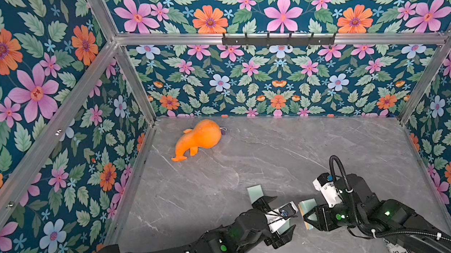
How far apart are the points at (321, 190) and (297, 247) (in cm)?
26.6
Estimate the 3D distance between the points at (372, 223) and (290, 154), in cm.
56.1
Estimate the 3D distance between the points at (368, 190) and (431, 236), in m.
0.150
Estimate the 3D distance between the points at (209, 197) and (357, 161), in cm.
61.4
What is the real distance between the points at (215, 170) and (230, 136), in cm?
18.4
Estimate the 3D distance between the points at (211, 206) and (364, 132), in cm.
72.9
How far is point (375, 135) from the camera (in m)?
1.159
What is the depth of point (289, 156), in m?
1.097
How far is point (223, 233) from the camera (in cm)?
64.5
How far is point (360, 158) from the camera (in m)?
1.089
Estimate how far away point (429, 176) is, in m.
1.088
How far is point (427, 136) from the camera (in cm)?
110.6
